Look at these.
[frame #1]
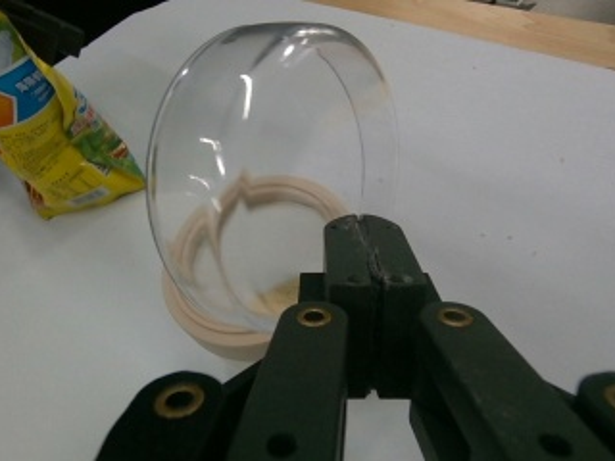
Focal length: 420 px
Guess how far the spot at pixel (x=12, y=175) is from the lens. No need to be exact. The spot at pixel (x=12, y=175) sits about 16 inches away.
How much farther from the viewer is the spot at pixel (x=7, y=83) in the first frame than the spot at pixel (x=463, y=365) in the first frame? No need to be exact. Close to 7 inches.
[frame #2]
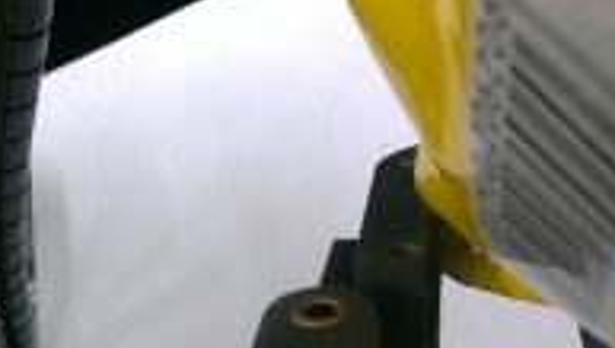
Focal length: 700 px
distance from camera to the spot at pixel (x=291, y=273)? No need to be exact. About 11 inches from the camera.
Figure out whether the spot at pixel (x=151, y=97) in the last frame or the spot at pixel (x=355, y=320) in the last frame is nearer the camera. The spot at pixel (x=355, y=320) in the last frame.
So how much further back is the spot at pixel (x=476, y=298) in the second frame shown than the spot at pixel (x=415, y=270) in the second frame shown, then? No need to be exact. It's 6 inches deeper.
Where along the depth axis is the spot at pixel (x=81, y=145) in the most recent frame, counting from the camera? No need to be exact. Looks like 15 inches.
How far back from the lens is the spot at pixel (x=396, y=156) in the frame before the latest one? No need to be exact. Estimated at 12 inches.
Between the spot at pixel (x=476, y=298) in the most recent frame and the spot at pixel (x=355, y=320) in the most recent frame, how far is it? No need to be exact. It's about 7 inches.
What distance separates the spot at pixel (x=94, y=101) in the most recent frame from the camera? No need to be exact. Roughly 16 inches.
